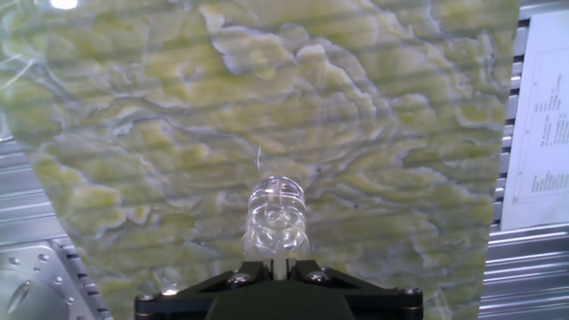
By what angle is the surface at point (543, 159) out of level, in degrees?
1 degree
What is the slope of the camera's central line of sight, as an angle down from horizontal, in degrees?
60 degrees
